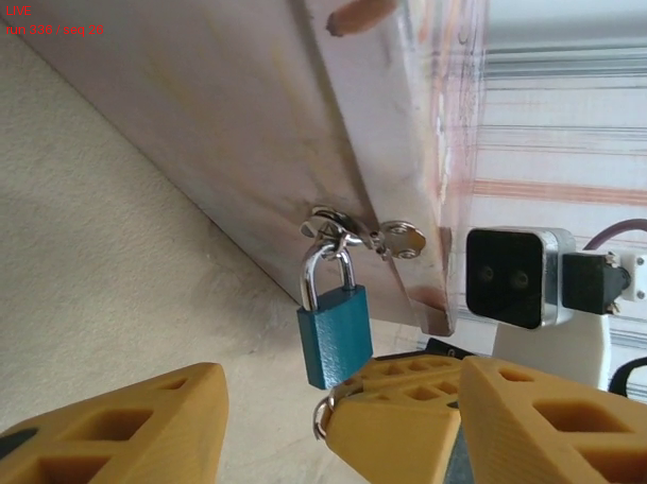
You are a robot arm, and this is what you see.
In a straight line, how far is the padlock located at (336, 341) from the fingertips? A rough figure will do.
0.03 m
